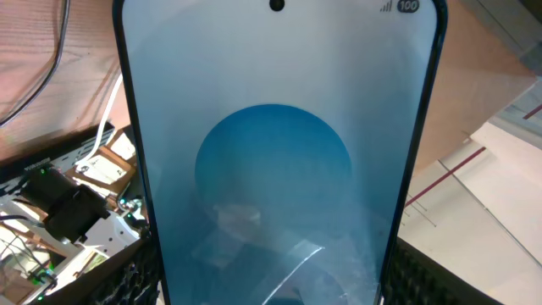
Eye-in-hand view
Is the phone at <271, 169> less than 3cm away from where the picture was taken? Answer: No.
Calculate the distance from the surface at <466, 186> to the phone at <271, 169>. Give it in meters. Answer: 3.620m.
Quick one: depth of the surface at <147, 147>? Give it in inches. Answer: 3.0in.
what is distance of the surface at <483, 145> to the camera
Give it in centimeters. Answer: 295.1cm.
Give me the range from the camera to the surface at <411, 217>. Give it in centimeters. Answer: 340.5cm.
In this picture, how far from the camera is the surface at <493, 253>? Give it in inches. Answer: 100.6in.
